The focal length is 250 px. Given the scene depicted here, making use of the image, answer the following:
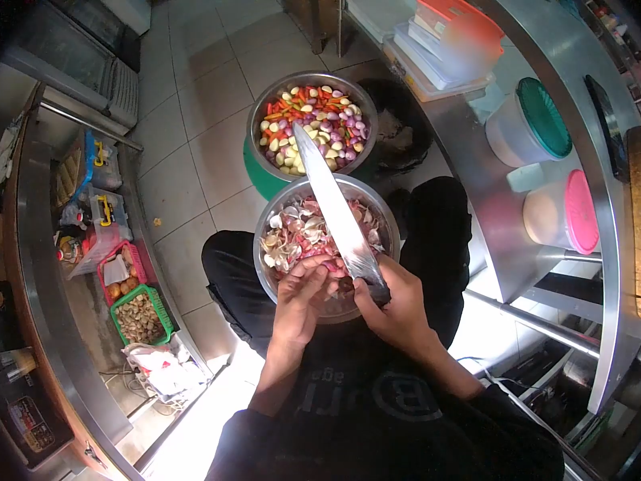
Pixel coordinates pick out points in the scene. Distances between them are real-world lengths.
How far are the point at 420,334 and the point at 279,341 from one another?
0.208 meters

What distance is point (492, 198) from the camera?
678mm

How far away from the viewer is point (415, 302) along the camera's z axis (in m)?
0.286

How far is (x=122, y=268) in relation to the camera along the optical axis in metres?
0.830

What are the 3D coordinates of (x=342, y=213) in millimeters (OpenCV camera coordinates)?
(24, -30, 272)

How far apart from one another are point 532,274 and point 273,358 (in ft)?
3.014

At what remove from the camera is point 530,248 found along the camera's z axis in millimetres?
653

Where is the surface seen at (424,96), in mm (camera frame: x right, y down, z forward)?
(316, -447, 612)

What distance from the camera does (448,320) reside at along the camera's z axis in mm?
452

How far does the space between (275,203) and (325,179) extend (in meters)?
0.265

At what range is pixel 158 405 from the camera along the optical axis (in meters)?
0.979

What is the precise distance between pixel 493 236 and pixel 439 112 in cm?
45.6

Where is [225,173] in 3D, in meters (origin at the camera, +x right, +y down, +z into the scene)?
(-0.464, -0.325, 1.098)

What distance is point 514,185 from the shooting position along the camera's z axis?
25.98 inches

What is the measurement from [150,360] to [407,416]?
1.115 metres

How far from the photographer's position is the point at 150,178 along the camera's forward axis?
44.17 inches

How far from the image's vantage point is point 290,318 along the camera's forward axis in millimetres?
347
